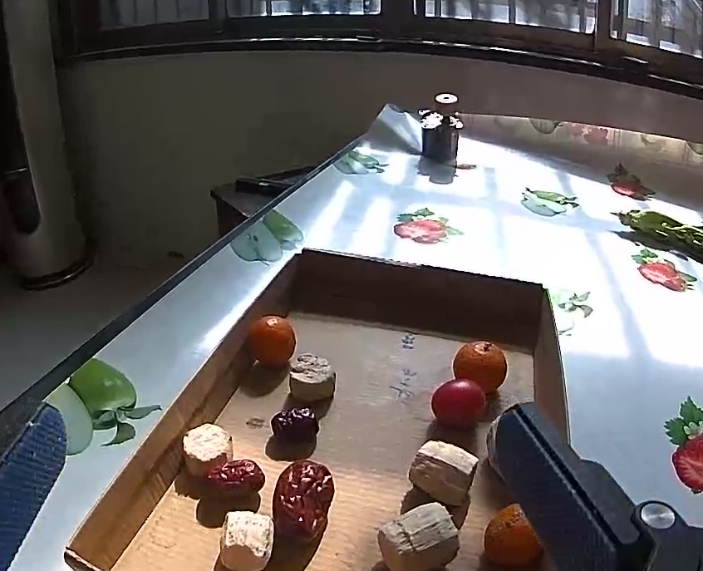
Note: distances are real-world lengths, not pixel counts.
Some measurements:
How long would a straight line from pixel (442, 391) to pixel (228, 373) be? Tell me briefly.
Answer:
From pixel (442, 391) to pixel (228, 373) it is 13.2 centimetres.
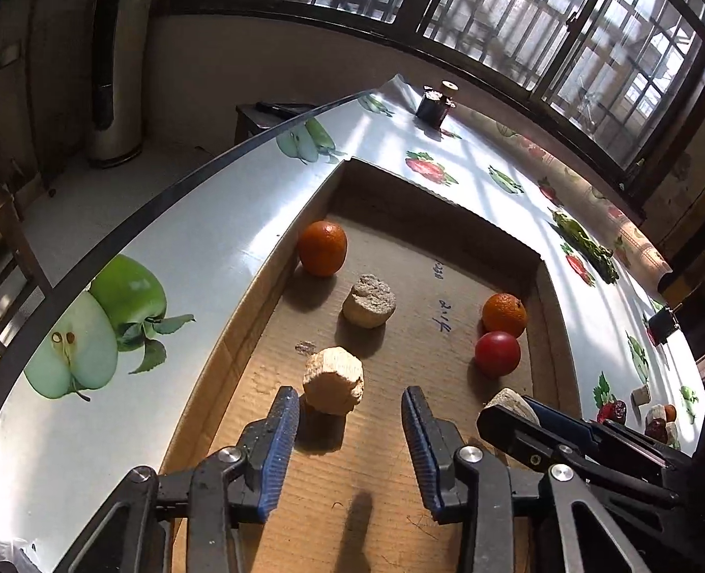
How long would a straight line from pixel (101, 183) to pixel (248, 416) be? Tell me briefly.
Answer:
From pixel (101, 183) to pixel (248, 416) it is 172.8 centimetres.
